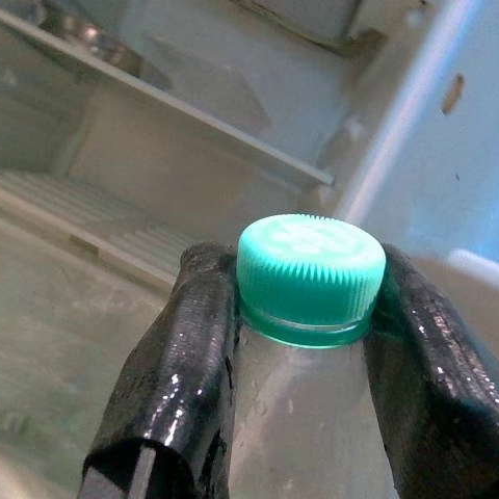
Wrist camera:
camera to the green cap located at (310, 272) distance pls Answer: That's 72 mm.
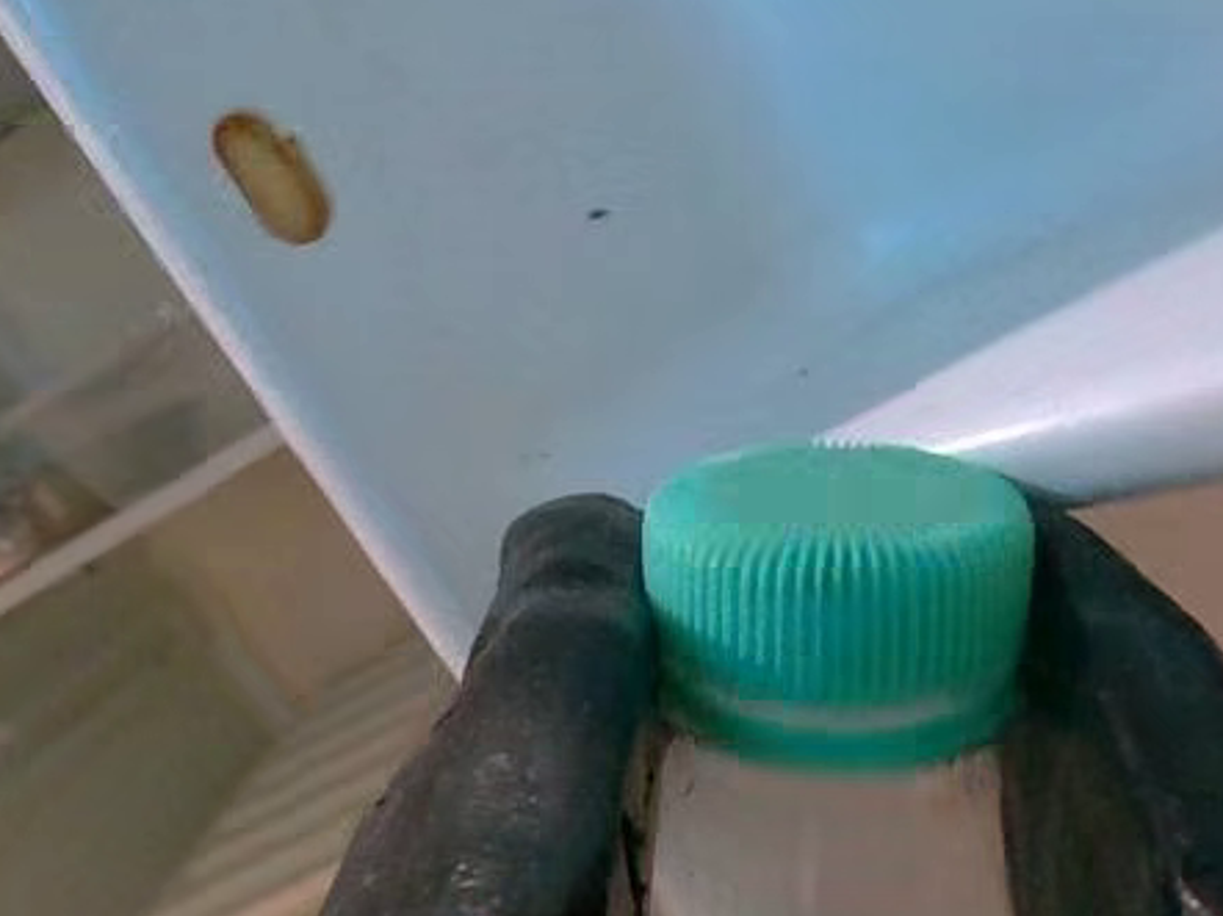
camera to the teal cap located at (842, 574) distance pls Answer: That's 73 mm.
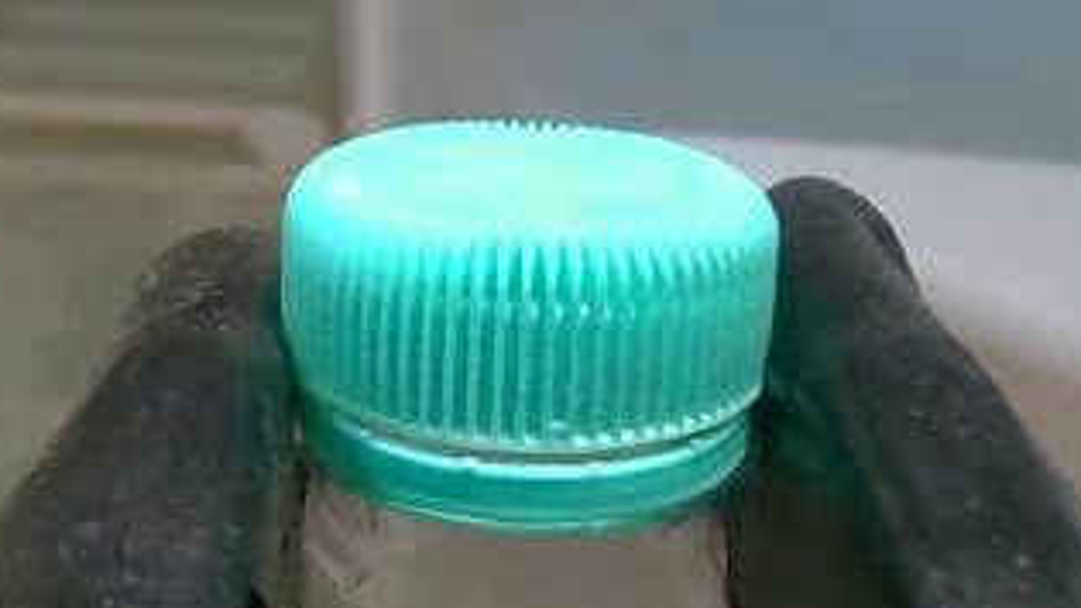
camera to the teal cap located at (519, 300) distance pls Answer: That's 72 mm.
